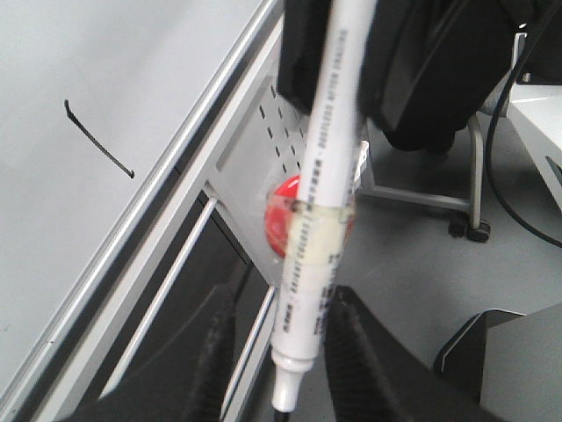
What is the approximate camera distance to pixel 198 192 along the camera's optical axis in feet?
1.50

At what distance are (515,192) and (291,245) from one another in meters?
1.30

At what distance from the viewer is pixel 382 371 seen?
75mm

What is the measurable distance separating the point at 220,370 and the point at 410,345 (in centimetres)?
108.5

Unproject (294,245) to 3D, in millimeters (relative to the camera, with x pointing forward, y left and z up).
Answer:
(100, -3, -12)

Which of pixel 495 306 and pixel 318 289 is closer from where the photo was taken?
pixel 318 289

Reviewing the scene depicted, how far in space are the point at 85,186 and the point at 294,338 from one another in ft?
0.91

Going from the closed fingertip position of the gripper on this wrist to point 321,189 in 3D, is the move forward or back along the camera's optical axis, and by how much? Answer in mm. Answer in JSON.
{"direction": "back", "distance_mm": 20}

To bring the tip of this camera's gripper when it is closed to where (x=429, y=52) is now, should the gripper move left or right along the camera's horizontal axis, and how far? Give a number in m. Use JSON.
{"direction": "right", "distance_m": 0.034}

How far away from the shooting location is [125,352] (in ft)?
1.37

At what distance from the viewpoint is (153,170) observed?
15.69 inches

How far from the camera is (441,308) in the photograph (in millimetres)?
1102

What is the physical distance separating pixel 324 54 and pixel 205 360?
71 mm

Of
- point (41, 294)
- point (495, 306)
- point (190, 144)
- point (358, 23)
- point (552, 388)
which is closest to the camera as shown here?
point (358, 23)

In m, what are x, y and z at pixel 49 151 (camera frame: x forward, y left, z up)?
(0.303, 0.161, 0.029)

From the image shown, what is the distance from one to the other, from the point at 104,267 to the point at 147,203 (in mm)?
66

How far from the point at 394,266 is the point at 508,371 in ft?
1.57

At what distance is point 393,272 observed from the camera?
117.7 cm

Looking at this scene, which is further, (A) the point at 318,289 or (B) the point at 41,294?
(B) the point at 41,294

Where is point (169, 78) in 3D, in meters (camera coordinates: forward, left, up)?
(0.398, 0.102, 0.105)

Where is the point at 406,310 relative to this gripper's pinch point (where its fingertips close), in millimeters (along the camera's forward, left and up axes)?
(1001, -320, -268)

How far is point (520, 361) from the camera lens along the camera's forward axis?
27.13 inches

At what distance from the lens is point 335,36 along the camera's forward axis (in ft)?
0.32

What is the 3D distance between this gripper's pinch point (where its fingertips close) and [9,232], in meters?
0.25

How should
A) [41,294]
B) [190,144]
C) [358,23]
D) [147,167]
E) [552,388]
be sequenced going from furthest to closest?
1. [552,388]
2. [190,144]
3. [147,167]
4. [41,294]
5. [358,23]

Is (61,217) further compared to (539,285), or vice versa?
(539,285)

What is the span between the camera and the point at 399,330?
3.590 feet
